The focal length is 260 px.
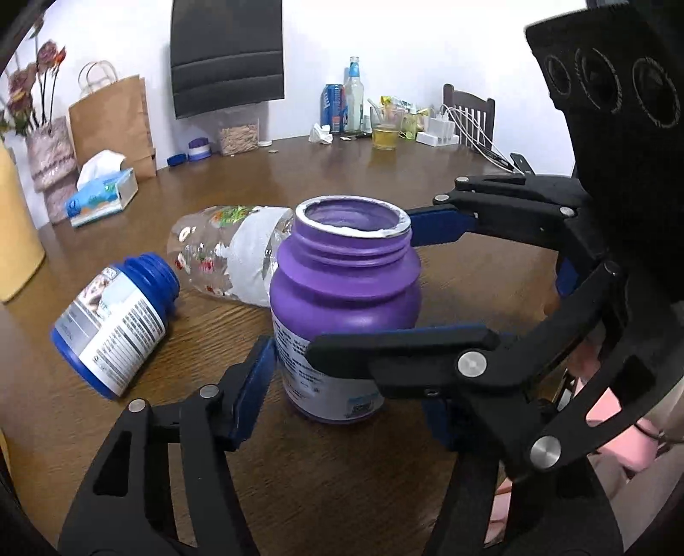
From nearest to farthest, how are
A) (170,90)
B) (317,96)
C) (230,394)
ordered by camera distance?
(230,394) < (170,90) < (317,96)

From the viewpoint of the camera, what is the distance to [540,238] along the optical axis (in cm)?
9.2

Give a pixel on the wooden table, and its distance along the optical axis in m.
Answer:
(299, 188), 0.367 m

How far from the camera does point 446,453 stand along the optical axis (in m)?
0.109

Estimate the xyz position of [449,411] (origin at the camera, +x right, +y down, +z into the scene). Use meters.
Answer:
(0.031, 0.039, 0.062)

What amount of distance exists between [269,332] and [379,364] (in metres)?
0.120

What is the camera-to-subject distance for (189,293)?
19.7 cm

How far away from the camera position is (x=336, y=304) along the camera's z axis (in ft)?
0.268

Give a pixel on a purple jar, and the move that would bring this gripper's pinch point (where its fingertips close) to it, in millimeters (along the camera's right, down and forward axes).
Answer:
(346,308), offset (3, -23, -48)

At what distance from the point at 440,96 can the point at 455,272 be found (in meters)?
1.079

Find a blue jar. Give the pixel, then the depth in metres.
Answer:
(116, 325), 0.104 metres

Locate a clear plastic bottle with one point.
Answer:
[227,252]

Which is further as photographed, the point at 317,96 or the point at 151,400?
the point at 317,96

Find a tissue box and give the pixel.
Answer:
(103,195)

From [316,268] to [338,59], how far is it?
2.752ft

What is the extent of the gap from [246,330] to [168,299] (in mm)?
59

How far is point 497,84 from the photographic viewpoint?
1.052m

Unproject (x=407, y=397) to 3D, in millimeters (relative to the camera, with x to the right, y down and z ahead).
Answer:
(18, 33, 62)

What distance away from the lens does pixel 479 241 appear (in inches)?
10.89

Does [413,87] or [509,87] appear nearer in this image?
[413,87]

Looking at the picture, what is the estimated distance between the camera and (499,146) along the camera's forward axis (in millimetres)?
1272

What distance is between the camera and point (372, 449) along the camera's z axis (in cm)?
11.4
